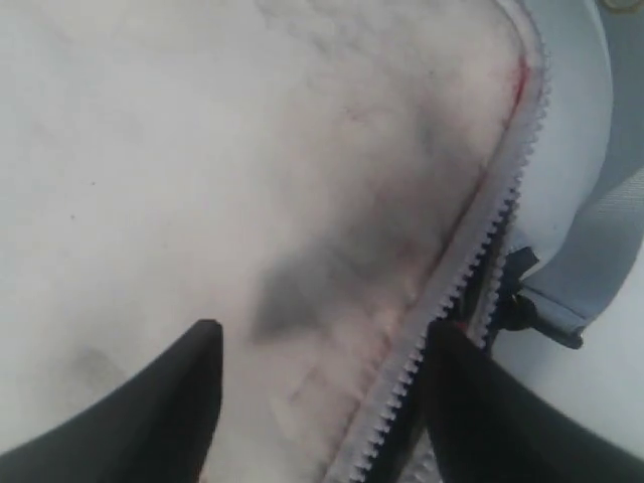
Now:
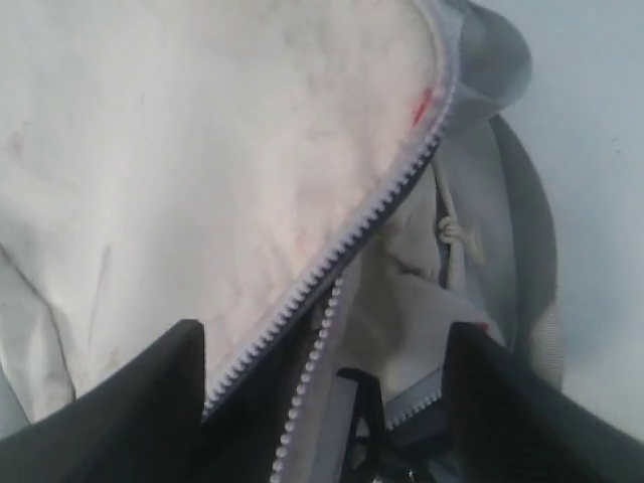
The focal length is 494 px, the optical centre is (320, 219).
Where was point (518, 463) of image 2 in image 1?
on the gripper
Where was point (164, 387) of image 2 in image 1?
on the gripper
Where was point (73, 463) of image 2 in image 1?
on the gripper
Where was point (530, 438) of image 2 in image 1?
on the gripper
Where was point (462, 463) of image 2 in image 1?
on the gripper
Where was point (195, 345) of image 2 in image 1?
on the gripper
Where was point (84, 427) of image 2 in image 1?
on the gripper
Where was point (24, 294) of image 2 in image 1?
out of view
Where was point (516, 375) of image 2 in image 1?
on the gripper
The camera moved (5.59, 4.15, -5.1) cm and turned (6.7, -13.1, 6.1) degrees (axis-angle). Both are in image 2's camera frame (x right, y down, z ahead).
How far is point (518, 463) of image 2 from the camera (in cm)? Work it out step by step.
Match in image 1: it moves with the camera, so can't triangulate
Depth ≈ 8.0 cm
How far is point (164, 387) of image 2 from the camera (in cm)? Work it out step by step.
Match in image 1: it moves with the camera, so can't triangulate
Depth ≈ 8.8 cm
